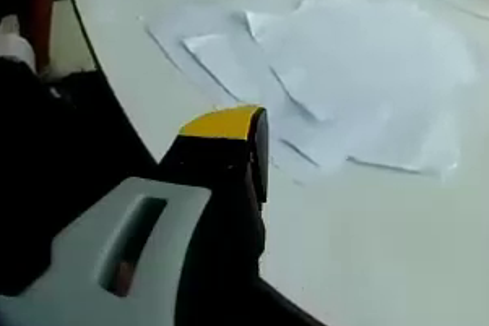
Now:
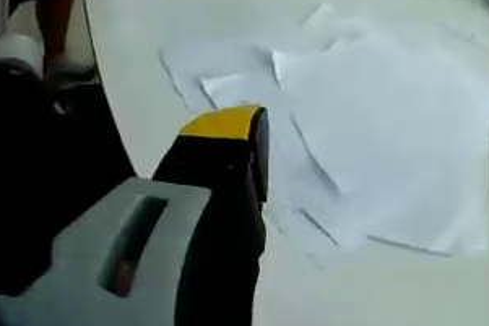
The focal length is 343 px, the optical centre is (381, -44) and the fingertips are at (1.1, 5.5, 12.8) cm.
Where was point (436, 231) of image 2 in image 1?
[411, 152]
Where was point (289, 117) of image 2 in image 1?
[268, 68]
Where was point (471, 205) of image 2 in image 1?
[444, 129]
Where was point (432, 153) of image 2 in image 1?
[403, 87]
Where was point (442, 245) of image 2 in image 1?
[418, 164]
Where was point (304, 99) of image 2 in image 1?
[280, 52]
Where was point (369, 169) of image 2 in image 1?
[343, 101]
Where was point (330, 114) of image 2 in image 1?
[304, 60]
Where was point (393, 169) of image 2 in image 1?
[366, 101]
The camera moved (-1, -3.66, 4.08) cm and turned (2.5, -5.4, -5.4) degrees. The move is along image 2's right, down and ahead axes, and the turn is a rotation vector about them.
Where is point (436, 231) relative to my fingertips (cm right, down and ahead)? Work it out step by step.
Match in image 1: (411, 152)
Lens distortion: too large to triangulate
Depth: about 19.9 cm
Right of the camera: about 4.2 cm
Down from the camera: about 21.3 cm
From the fingertips = (right, down, depth) - fingertips = (4.2, 21.3, 19.9) - (1.1, 5.5, 12.8) = (3.1, 15.8, 7.1) cm
Is that point where the fingertips would close? no
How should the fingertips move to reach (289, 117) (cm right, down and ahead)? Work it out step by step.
Match in image 1: (268, 68)
Lens distortion: too large to triangulate
Depth: about 29.0 cm
Right of the camera: about -8.6 cm
Down from the camera: about 15.3 cm
From the fingertips = (right, down, depth) - fingertips = (-8.6, 15.3, 29.0) - (1.1, 5.5, 12.8) = (-9.7, 9.8, 16.2) cm
Is that point where the fingertips would close? no
